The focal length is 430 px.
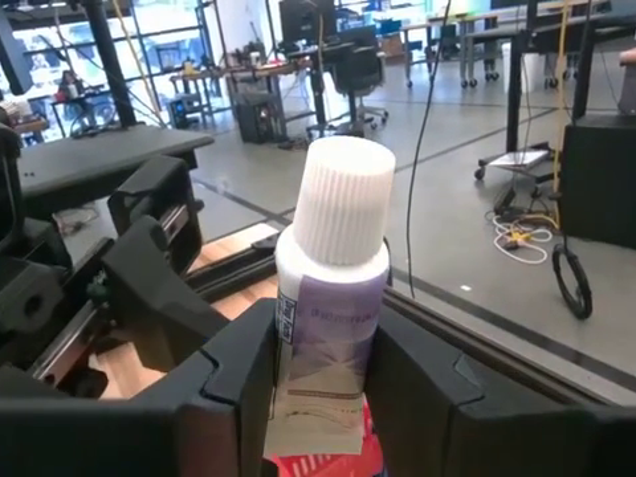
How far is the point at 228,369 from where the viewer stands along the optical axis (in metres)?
0.066

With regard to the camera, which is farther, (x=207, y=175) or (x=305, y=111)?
(x=305, y=111)

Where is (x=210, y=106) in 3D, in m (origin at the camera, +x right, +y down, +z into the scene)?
(-1.267, -1.540, 4.950)

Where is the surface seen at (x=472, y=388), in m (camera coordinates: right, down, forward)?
(0.022, 0.022, 0.065)

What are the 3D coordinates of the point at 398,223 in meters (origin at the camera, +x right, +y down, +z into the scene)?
(0.486, -0.093, 2.694)

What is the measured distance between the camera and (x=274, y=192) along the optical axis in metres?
3.484

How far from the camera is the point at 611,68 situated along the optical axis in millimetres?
2765

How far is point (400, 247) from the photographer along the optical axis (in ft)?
8.009

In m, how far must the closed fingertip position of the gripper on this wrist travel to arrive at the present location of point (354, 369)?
0.019

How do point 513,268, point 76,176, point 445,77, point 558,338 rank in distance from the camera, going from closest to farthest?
point 76,176, point 558,338, point 513,268, point 445,77

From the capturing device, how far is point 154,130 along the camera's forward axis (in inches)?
42.08

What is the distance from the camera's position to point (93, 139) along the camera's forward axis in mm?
1056

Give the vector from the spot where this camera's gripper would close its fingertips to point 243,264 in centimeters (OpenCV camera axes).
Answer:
(-11.5, 1.9, 52.8)

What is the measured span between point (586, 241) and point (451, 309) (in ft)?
2.944

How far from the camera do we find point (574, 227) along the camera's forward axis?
2.259 metres

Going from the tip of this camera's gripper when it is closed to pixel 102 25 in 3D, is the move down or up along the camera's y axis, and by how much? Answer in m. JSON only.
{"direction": "up", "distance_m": 0.594}

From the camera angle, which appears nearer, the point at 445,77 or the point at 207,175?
the point at 207,175

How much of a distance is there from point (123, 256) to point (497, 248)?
238.3 cm

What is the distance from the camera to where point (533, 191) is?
267.9 centimetres

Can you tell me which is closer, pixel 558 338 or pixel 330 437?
pixel 330 437

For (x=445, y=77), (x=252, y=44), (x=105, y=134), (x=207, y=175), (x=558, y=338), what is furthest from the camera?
(x=445, y=77)

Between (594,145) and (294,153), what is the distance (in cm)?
285.8

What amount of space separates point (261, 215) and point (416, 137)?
195.7 cm

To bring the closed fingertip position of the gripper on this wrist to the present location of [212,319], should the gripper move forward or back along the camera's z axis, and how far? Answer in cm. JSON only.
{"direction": "forward", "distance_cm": 3.3}

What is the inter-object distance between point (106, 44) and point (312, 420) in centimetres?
131.1

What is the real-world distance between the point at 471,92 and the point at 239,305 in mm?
5776

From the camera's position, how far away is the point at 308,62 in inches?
174.22
